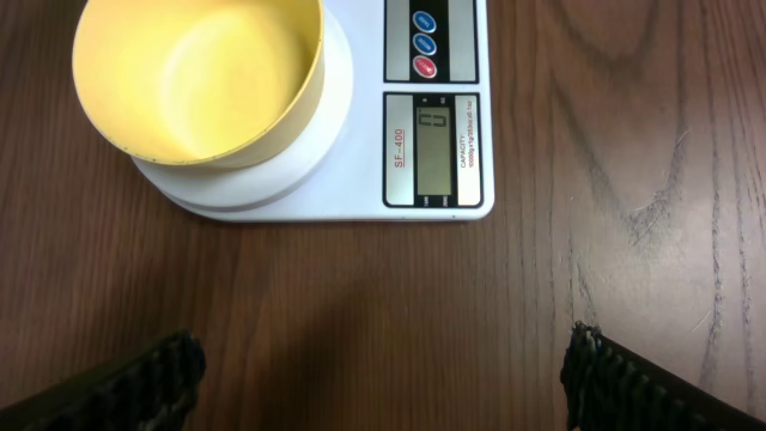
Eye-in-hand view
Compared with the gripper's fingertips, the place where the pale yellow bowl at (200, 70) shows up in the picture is higher.
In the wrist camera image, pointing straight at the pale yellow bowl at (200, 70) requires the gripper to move up.
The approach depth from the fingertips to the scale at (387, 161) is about 13.9 cm.
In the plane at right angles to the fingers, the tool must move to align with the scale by 0.1 cm to the right and 0.4 cm up.
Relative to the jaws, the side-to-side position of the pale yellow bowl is 10.4 cm to the left.
